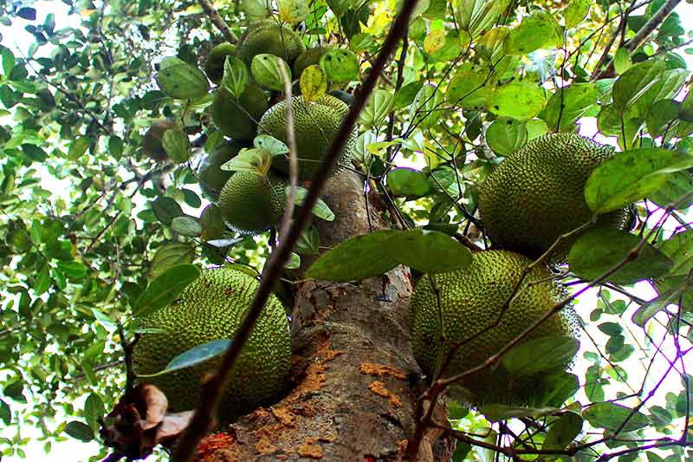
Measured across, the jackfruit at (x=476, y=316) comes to 0.2 metres.
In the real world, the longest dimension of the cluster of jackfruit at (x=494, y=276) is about 0.4 metres.
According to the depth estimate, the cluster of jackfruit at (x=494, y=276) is 1.3 metres from the camera.
